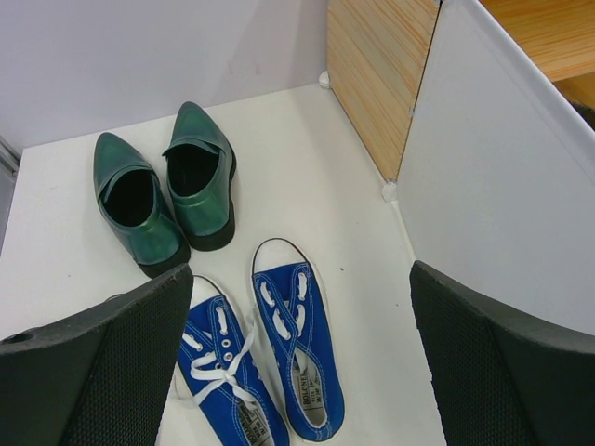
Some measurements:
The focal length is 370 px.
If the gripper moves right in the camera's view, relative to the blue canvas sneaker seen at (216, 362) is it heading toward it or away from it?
away from it
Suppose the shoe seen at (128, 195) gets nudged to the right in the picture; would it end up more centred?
yes
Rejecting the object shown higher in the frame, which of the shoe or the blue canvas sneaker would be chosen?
the blue canvas sneaker
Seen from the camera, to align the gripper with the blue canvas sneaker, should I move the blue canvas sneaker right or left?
right
